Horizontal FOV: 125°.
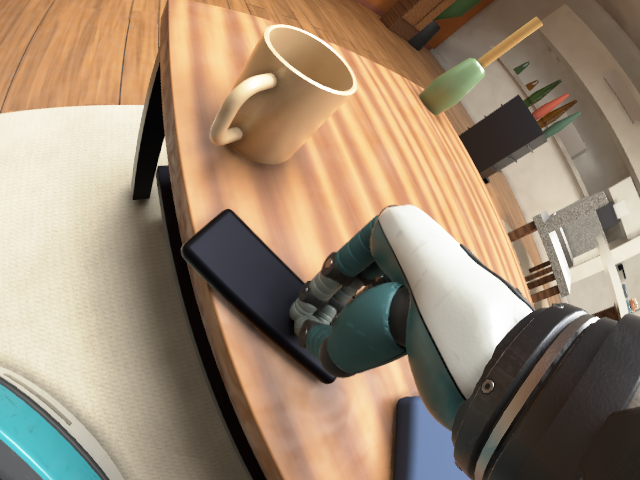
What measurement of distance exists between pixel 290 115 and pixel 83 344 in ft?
1.864

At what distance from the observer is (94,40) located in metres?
0.648

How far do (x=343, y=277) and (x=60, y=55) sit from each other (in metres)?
1.134

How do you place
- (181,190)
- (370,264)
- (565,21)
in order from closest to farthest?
(370,264), (181,190), (565,21)

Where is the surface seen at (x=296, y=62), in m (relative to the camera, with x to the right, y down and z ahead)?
(-0.021, -0.159, 0.230)

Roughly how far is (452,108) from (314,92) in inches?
133.59

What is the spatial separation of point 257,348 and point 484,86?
429.1 cm

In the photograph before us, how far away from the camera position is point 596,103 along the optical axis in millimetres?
2163

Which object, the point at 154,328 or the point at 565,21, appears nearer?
the point at 154,328

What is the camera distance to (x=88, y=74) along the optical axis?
0.608 metres

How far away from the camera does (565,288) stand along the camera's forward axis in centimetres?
108.7

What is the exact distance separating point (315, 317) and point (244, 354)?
0.172 ft

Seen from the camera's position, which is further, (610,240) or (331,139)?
(610,240)

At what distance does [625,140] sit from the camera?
6.395 feet

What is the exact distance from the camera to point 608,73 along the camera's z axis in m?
1.888

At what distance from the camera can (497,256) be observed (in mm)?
515

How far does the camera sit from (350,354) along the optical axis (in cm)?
10.7

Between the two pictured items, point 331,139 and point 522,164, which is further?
point 522,164

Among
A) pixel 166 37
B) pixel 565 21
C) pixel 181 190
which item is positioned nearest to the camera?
pixel 181 190

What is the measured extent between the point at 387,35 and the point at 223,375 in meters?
3.673

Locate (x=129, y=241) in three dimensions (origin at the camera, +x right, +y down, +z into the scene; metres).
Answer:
(-0.417, 0.003, 0.551)

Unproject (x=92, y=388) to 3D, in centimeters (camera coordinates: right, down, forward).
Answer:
(-43.3, 28.3, 39.0)

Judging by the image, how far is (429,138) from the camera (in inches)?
20.81
